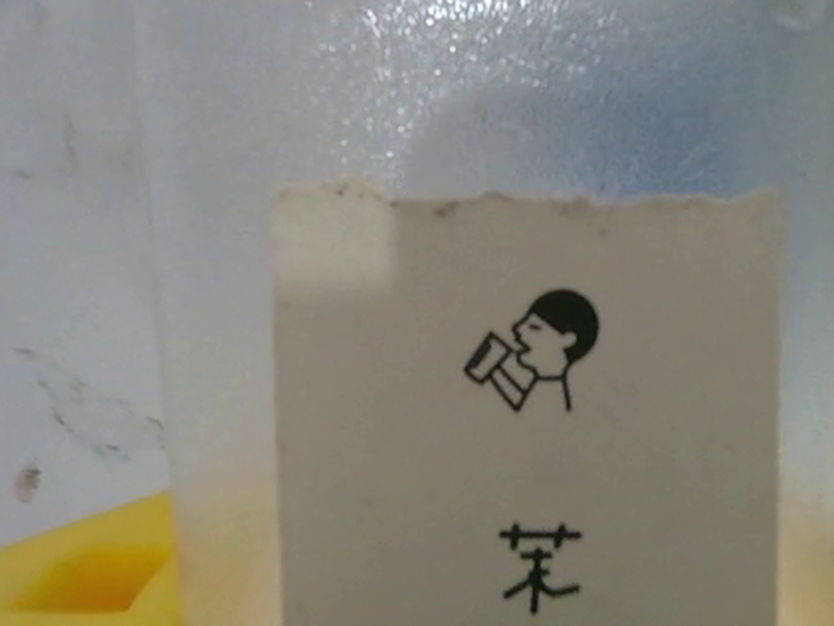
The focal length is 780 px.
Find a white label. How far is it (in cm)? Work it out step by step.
Position in the image: (527, 387)
Opposite edges: (280, 467), (775, 467)
Apparent span = 775 − 280 = 495 px
Actual span ≈ 3.3 cm
Distance = focal length × actual span / apparent span = 780 × 3.3 / 495 = 5.2 cm
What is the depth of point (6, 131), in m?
0.163
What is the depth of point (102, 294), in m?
0.168
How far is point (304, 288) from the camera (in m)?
0.051
